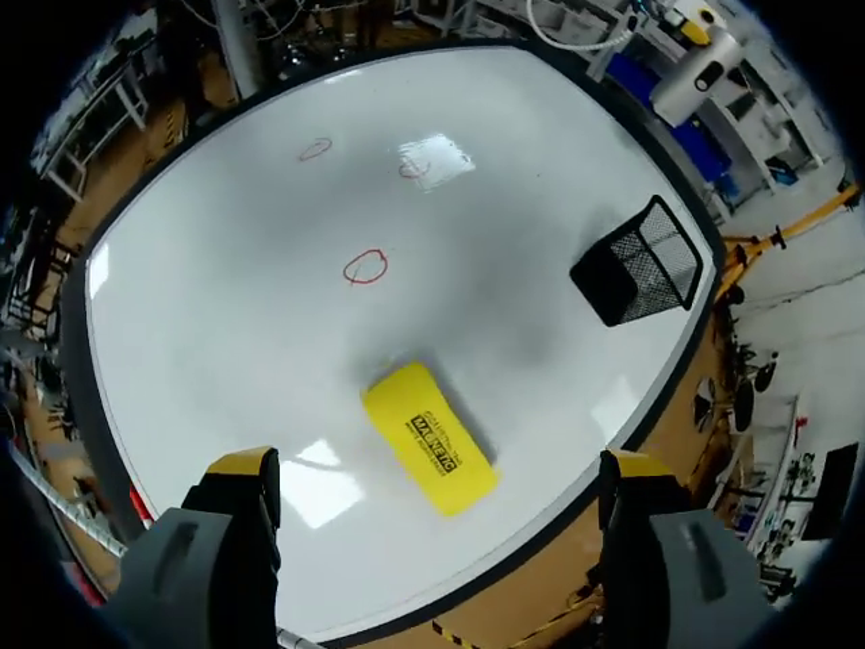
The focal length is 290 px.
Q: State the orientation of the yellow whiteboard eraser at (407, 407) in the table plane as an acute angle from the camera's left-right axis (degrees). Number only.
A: 57
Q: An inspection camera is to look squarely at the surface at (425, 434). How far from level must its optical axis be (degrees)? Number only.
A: 89
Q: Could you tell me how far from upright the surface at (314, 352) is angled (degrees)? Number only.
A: 90
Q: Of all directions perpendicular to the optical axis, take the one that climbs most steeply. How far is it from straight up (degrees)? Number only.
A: 76
